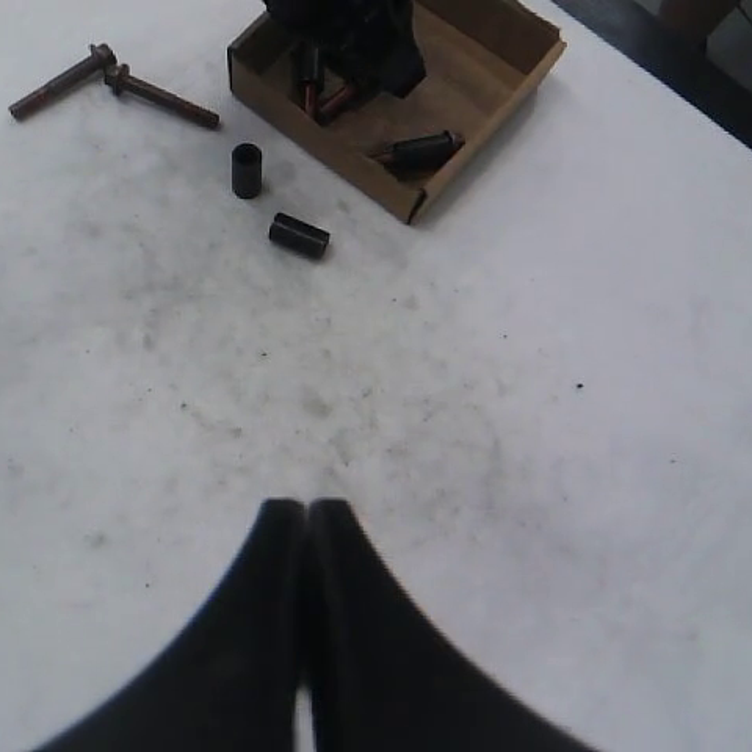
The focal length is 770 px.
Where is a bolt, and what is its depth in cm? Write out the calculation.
Location: (101, 58)
Edge pixels: (10, 111), (110, 50)
Apparent size = √((110 − 10)² + (111 − 50)²) = 117 px
Actual size ≈ 7.3 cm
Distance from the camera = focal length × actual size ÷ apparent size = 770 × 7.3 ÷ 117 = 48.0 cm
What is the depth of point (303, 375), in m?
0.436
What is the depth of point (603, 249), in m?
0.482
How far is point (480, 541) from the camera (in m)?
0.410
